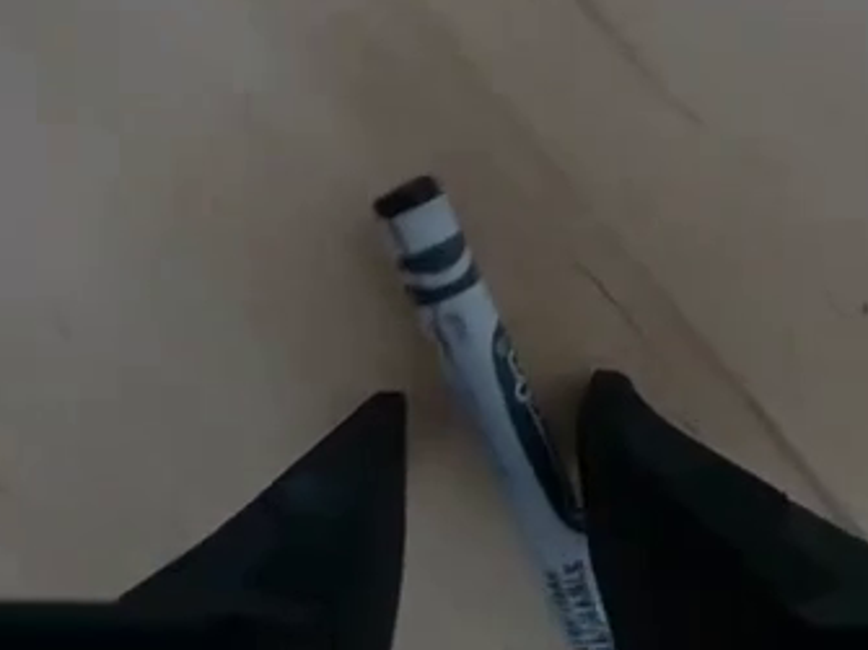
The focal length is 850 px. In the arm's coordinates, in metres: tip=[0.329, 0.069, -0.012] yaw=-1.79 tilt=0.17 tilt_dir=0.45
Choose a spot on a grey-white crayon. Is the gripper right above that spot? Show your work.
Grey-white crayon: at (446, 291)
Going straight down, the gripper lands at: (495, 417)
Error right in the image ~ -0.005 m
Error up in the image ~ 0.019 m
Image right, in the arm's axes = (cos(yaw), sin(yaw)) = (cos(-1.79), sin(-1.79)) = (-0.217, -0.976)
Image up, in the arm's axes = (-sin(yaw), cos(yaw)) = (0.976, -0.217)
Move = error right * image right + error up * image up = -0.005 * (-0.217, -0.976) + 0.019 * (0.976, -0.217) = (0.020, 0.001) m
Target = tip + move = (0.329, 0.069) + (0.020, 0.001) = (0.349, 0.070) m
Length of the move = sqrt(0.020**2 + 0.001**2) = 0.02002 m
Lined up (within 0.02 m)? 0.02002 >= 0.02, so no
